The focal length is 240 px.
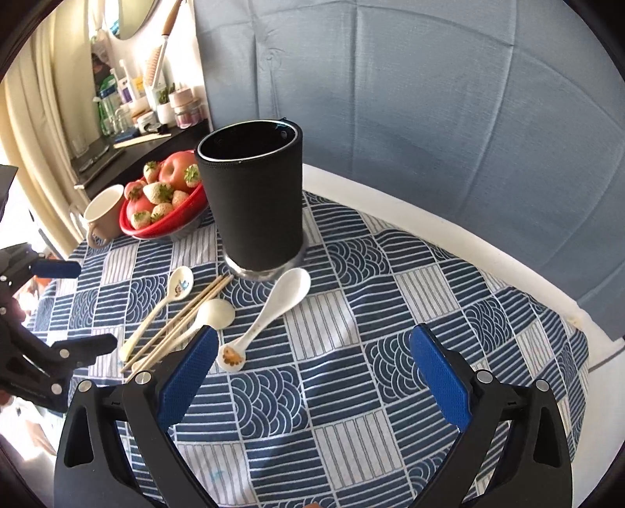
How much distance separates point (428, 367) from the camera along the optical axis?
0.293 feet

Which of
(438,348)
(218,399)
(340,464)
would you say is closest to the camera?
(438,348)

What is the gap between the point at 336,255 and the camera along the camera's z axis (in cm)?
31.9

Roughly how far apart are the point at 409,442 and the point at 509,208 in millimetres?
337

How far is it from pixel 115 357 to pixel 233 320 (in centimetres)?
18.0

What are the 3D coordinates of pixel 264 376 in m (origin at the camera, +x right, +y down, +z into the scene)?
(-0.049, 0.119, 0.222)

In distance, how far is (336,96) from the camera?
1.002 feet

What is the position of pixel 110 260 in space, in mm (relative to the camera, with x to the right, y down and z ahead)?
(-345, 0, 304)

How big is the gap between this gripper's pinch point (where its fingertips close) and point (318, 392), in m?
0.126

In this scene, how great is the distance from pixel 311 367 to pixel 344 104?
360 mm

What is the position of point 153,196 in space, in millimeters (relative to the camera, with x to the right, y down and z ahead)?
(-212, -85, 263)

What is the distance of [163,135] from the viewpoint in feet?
1.469

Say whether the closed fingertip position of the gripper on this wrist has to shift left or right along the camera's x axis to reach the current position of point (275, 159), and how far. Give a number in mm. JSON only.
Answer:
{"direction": "left", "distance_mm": 31}

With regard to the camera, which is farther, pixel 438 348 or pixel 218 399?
pixel 218 399

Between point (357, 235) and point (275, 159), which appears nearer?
point (275, 159)

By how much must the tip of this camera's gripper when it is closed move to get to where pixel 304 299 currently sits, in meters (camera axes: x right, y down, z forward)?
(-0.009, 0.010, 0.150)

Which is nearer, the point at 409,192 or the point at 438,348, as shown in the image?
the point at 438,348

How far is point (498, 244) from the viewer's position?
31.5 centimetres

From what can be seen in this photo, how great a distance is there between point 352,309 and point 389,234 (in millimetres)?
134

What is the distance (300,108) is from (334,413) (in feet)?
1.440

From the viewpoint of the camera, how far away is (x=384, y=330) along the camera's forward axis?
0.255 meters

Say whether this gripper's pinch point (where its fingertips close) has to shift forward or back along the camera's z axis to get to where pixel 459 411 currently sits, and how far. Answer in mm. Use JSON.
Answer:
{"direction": "back", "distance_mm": 70}

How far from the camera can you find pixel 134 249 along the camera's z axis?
0.319 meters

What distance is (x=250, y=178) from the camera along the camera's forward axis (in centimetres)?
18.7

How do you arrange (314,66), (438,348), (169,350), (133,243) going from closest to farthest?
(438,348) → (169,350) → (314,66) → (133,243)

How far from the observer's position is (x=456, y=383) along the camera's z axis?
0.215 ft

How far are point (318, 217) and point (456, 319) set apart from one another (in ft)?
0.805
